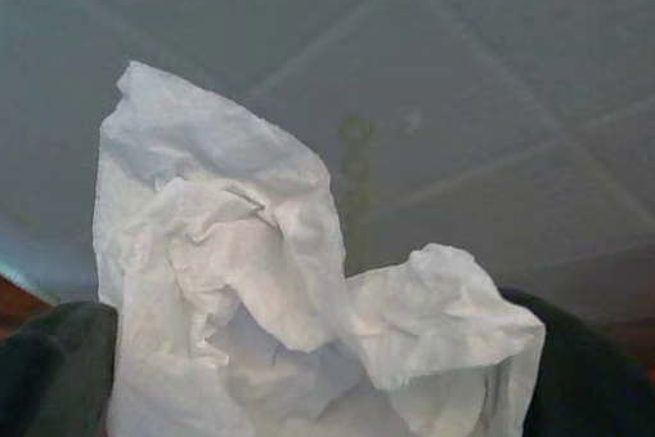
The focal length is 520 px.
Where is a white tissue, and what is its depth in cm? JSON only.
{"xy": [294, 400], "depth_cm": 9.7}
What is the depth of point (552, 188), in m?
0.28
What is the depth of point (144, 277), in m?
0.09
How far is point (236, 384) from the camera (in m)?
0.10
